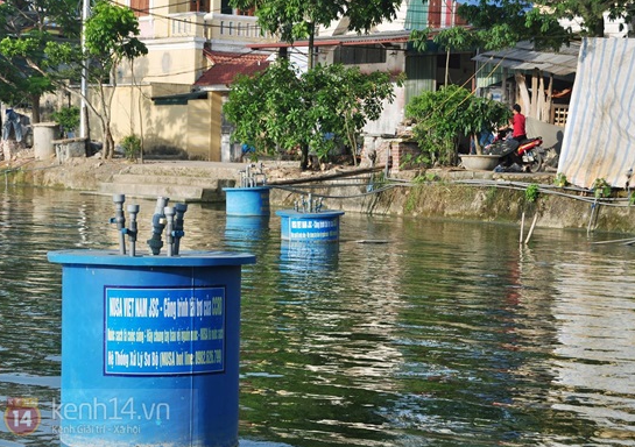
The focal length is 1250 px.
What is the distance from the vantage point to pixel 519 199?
27529 mm

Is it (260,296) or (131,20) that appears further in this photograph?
(131,20)

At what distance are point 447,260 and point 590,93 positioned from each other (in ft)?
29.9

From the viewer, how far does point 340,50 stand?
1620 inches

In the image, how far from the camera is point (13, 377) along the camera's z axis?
8.76m

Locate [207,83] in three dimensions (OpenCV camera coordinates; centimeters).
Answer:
(-397, -509, 4541)

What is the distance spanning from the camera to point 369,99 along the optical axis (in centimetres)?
3373

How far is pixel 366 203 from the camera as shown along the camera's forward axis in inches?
1229

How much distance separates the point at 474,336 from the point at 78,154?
32511mm

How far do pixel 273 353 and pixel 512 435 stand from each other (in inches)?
120

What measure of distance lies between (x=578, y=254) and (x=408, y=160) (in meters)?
11.2

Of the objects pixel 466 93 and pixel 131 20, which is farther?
pixel 131 20

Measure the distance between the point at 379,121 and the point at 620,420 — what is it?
103 ft

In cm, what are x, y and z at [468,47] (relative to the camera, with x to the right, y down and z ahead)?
(362, -422, 3002)

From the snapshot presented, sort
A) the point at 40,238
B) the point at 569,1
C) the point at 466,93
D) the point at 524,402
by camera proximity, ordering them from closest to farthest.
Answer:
the point at 524,402, the point at 40,238, the point at 569,1, the point at 466,93

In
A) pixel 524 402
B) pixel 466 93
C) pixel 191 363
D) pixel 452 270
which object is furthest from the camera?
pixel 466 93

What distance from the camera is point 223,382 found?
666 centimetres

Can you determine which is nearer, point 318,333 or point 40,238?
point 318,333

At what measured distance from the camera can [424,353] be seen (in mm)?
10353

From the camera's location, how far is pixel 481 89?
36.5 m

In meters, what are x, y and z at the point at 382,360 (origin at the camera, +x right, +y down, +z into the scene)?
(0.52, 1.09, 9.94)

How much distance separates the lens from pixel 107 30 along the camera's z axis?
39799 mm

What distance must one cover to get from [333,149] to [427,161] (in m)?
3.59
